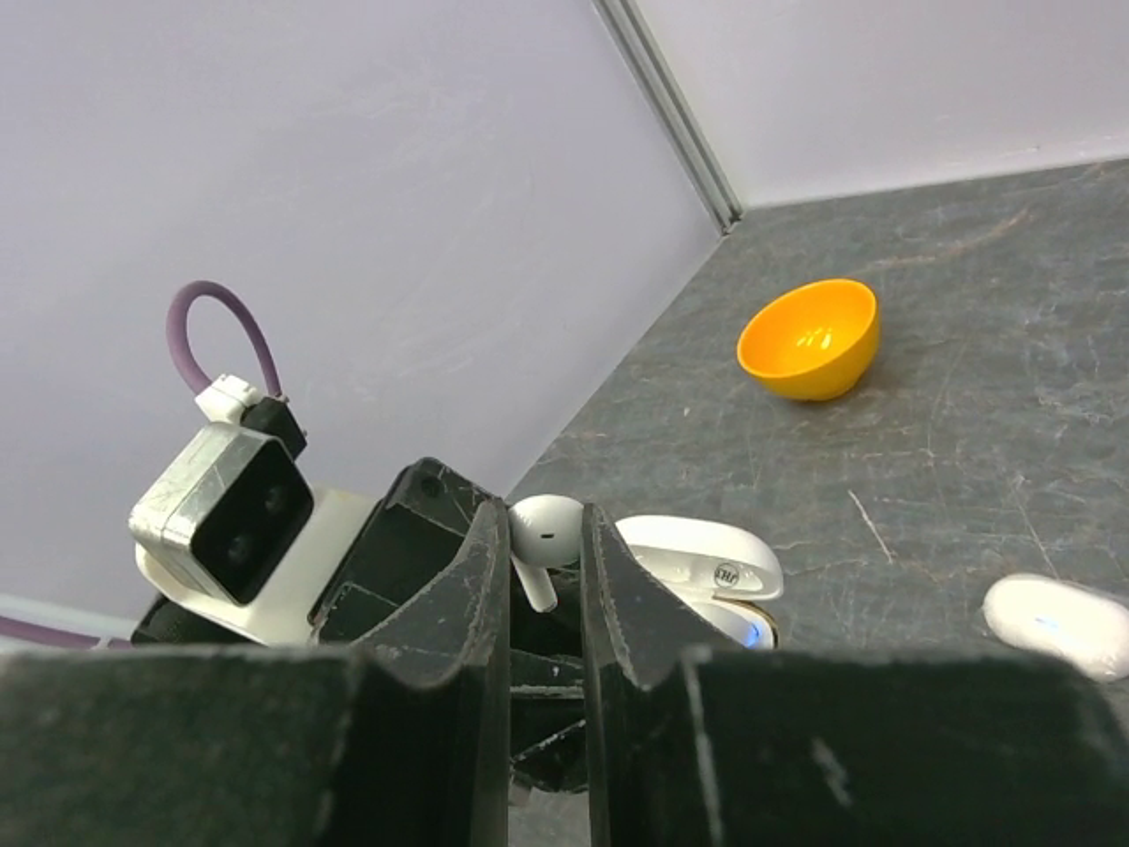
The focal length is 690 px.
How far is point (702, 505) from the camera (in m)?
0.553
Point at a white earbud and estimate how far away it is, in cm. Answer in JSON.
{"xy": [547, 519], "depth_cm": 14.5}
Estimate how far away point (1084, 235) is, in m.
0.519
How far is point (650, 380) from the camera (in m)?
0.727
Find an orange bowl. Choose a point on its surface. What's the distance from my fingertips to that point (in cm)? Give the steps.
Where the fingertips would meet: at (552, 521), depth ≈ 14.9 cm
Orange bowl: at (808, 344), depth ≈ 57.4 cm
Forward = object depth − fingertip depth = 57.4 − 14.9 = 42.5 cm
Right of the fingertips ≈ 20.8 cm
Down from the fingertips ≈ -8.7 cm
Total distance = √(forward² + right² + down²) = √(42.5² + 20.8² + (-8.7)²) = 48.1 cm
